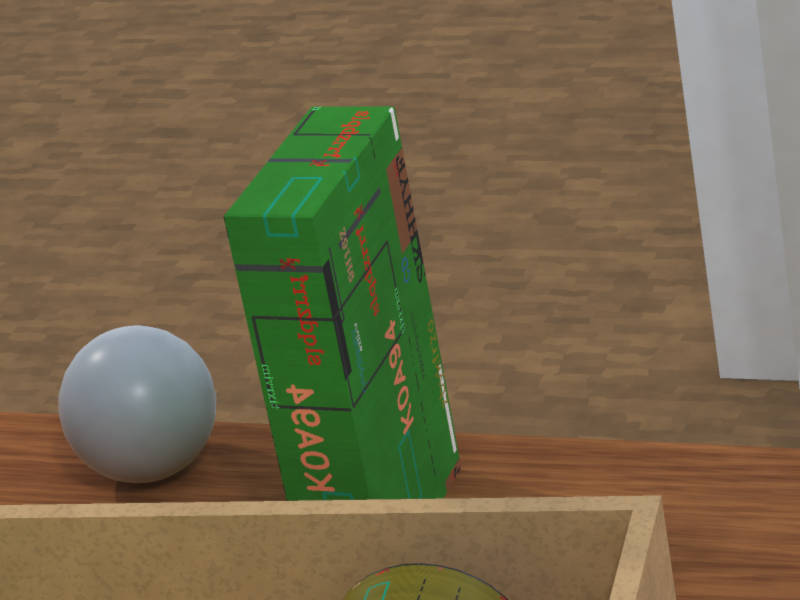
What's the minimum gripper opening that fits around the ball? 6.5 centimeters
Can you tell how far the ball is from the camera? 112.9 centimeters
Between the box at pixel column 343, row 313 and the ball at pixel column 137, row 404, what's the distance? 14.7 centimeters
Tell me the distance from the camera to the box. 101.7 centimeters
